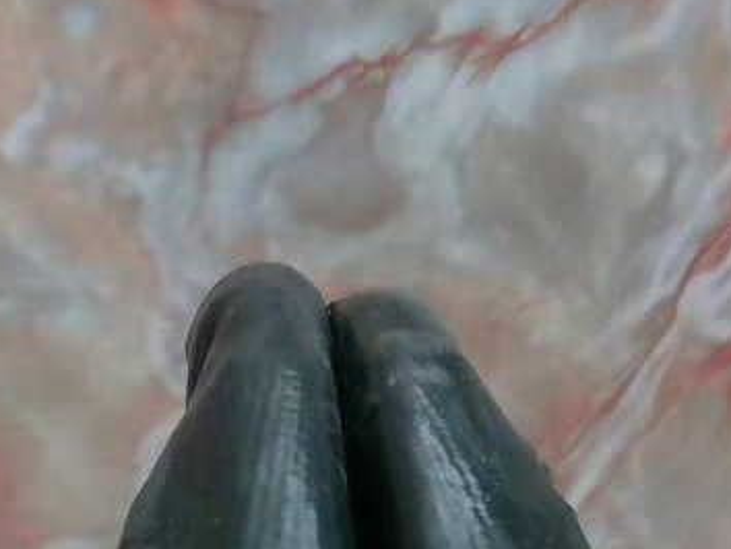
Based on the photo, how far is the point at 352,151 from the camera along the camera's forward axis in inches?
14.45

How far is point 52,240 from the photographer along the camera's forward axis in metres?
0.31

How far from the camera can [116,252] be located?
1.075 feet

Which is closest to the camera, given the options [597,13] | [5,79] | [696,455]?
[5,79]

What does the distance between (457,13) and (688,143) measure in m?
0.17

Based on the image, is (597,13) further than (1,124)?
Yes

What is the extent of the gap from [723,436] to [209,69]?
471 millimetres

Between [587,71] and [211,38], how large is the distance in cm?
19.0

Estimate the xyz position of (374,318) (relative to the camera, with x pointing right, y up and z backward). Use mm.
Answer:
(1, -4, -82)

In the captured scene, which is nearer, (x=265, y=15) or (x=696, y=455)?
(x=265, y=15)

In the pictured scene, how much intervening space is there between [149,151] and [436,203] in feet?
0.46

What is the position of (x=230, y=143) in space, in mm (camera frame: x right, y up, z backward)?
(-54, 52, -336)

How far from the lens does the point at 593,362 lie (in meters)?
0.51

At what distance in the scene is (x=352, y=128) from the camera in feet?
1.19

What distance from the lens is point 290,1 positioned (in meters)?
0.33

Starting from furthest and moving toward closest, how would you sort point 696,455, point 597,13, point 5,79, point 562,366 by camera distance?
point 696,455 > point 562,366 > point 597,13 > point 5,79

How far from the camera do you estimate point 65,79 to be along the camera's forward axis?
0.969ft

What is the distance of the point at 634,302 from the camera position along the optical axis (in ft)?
1.65

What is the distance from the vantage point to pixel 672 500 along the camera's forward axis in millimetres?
616

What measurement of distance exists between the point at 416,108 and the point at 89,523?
0.24 m

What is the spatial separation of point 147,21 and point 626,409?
384mm

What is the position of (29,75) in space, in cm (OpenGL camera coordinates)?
(-11.7, 7.0, -28.9)
